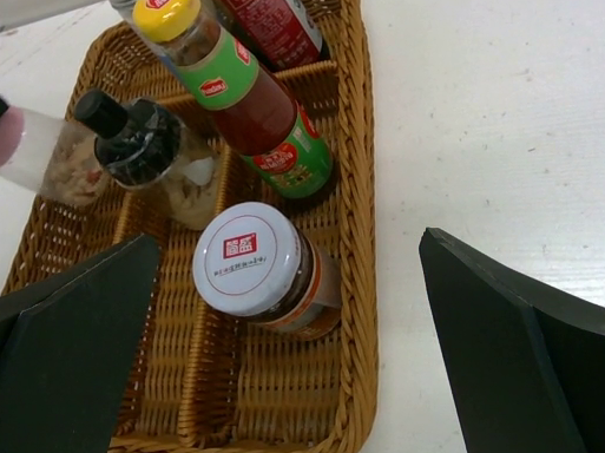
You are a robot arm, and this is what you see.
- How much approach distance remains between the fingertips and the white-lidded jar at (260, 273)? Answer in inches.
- around 1.4 inches
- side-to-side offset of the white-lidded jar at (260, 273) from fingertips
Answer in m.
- left: 0.017 meters
